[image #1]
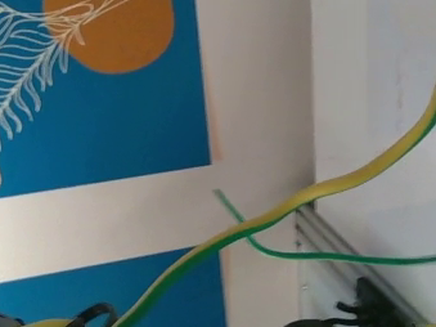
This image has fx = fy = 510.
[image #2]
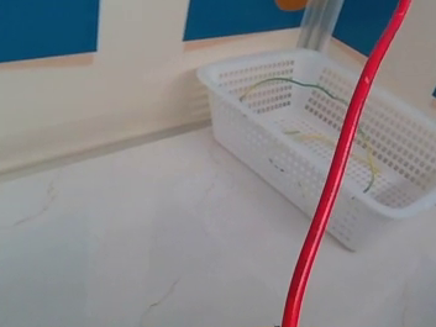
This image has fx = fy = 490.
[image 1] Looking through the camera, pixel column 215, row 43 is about 67.1 cm away.
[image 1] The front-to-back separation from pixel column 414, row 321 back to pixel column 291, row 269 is 34.0 cm.
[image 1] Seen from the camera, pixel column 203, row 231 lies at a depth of 75.1 cm.
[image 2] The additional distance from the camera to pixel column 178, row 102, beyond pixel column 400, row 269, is 16.2 cm.
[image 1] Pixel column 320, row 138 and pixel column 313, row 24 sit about 14.3 cm from each other.
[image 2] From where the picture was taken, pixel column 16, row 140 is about 59.2 cm away.
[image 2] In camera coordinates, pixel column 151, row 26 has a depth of 62.1 cm.
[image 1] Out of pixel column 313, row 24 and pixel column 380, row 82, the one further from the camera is pixel column 313, row 24.
